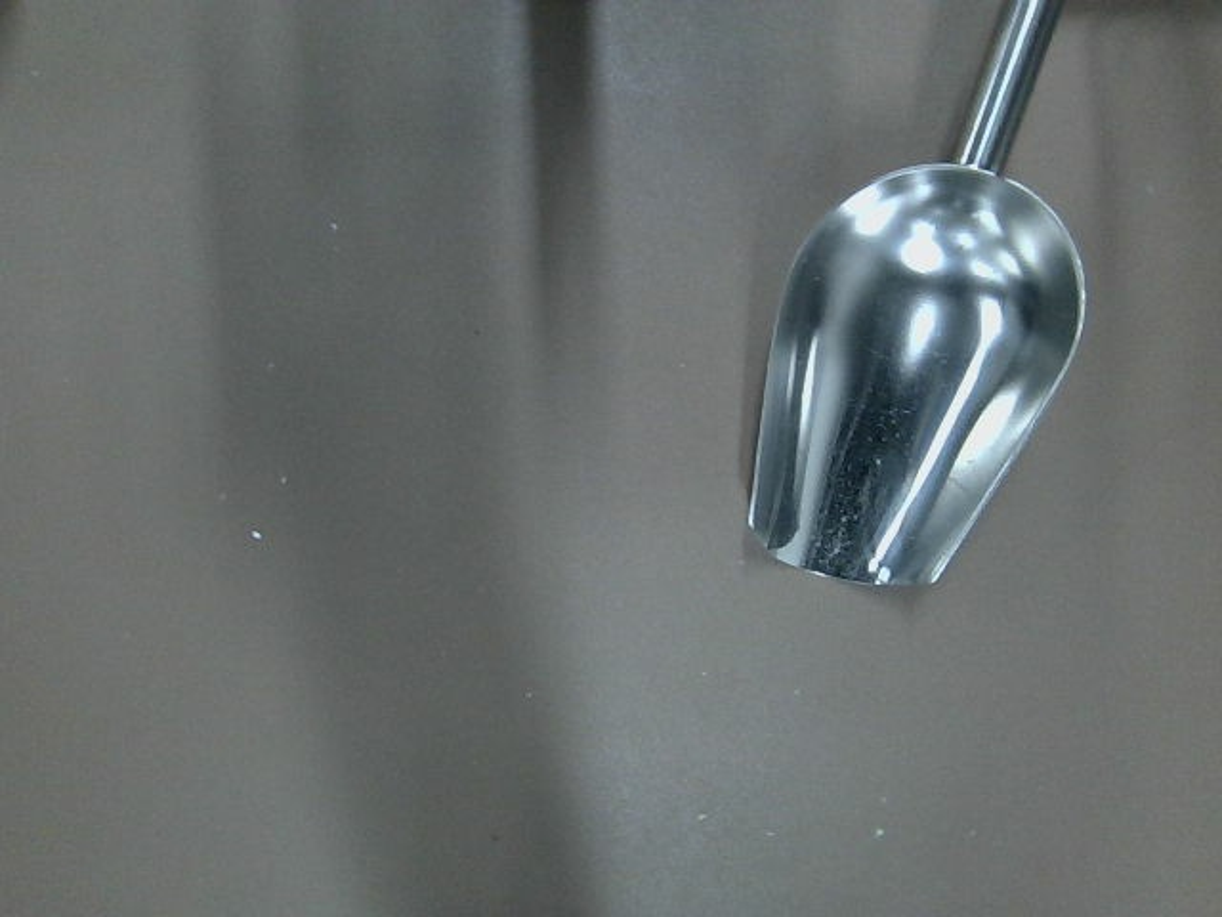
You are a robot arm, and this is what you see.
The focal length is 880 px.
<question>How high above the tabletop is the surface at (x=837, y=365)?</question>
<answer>roughly 2.6 centimetres</answer>
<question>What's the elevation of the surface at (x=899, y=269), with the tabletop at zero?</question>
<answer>roughly 3.2 centimetres</answer>
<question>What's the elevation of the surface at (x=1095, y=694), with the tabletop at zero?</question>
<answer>roughly 0.0 centimetres</answer>
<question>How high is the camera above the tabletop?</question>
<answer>roughly 32.9 centimetres</answer>
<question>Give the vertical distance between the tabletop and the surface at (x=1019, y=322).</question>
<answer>roughly 3.4 centimetres</answer>
